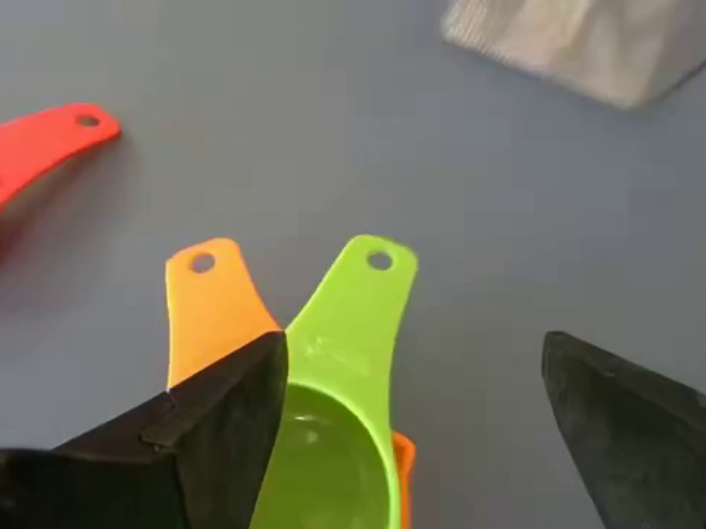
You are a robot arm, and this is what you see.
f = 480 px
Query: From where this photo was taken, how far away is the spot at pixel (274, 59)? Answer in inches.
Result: 10.3
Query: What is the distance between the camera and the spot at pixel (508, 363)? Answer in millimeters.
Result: 212
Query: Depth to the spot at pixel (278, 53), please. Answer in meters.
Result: 0.263
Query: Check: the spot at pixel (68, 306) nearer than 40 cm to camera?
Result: Yes
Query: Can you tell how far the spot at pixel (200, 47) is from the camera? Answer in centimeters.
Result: 26.4
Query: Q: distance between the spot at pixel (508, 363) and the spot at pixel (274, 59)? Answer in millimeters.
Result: 199
